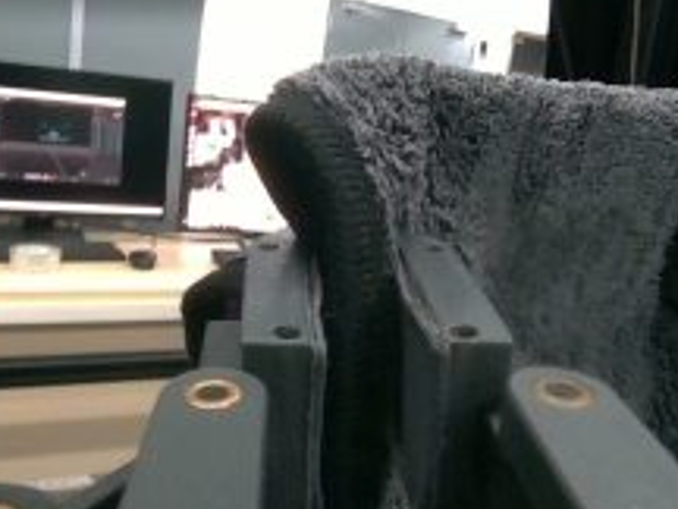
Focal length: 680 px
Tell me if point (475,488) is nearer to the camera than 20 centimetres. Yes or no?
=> Yes.
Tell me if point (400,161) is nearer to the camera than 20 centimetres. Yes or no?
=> Yes.
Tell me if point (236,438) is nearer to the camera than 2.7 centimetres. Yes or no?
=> No.
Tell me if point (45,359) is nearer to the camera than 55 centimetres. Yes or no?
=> No.
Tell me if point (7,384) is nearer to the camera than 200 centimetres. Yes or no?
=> Yes.
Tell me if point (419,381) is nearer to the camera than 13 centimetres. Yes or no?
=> Yes.
